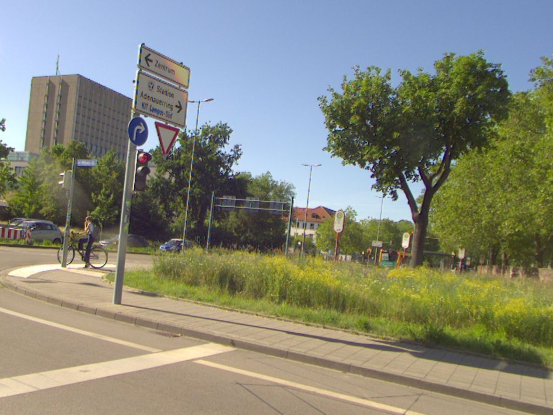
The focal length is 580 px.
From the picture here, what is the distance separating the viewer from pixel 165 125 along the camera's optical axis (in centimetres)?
1243

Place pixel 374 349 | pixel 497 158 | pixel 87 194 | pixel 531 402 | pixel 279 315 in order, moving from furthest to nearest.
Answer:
pixel 87 194
pixel 497 158
pixel 279 315
pixel 374 349
pixel 531 402

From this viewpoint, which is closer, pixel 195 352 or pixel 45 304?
pixel 195 352

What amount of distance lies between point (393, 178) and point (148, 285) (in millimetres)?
15025

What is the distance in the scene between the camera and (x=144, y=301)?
41.5 feet

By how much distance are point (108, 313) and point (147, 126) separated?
391 centimetres

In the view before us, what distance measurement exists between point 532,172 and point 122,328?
40826mm

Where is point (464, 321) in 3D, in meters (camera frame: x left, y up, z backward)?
(-3.88, -2.35, -12.80)

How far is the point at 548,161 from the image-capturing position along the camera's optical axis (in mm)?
37485

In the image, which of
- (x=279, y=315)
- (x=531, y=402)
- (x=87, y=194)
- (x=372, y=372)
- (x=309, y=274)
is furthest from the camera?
(x=87, y=194)

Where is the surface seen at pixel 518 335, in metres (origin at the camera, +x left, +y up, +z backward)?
(-4.81, -2.51, -12.41)

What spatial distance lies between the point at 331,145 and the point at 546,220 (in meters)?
26.9

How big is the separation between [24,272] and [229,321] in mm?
7869

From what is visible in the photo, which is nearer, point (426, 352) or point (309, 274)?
point (426, 352)

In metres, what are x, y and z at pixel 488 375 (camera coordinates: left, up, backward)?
(-3.22, -2.51, -9.39)

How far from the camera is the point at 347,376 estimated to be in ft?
27.4

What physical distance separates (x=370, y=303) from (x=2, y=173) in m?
51.4

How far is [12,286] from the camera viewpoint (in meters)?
12.8

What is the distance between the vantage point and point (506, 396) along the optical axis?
26.8 feet

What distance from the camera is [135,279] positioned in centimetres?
1532

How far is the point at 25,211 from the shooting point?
2341 inches

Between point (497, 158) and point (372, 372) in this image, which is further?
point (497, 158)

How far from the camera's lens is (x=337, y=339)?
10852 mm
